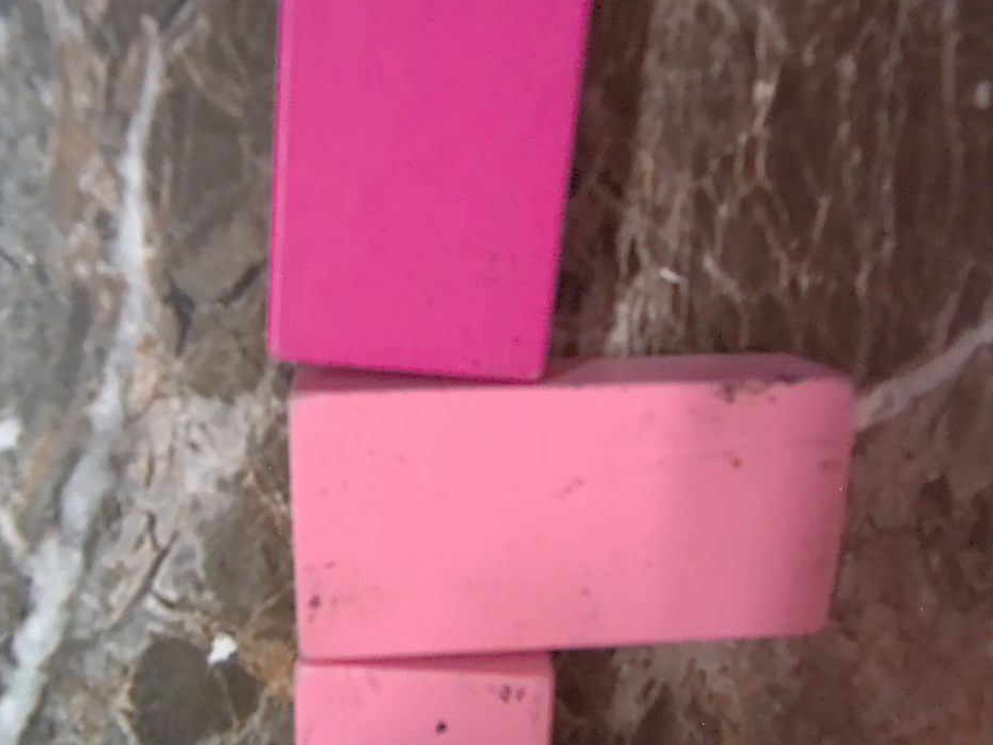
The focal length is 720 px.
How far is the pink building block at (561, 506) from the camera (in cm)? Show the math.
Actual size ≈ 5.9 cm
Opposite edges: (294, 515), (842, 497)
Apparent size = sqrt((842 - 294)^2 + (515 - 497)^2) = 548 px
Depth = focal length * actual size / apparent size = 720 * 5.9 / 548 = 7.8 cm
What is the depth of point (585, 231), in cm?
8.5
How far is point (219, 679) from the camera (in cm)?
9.5
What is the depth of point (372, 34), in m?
0.066
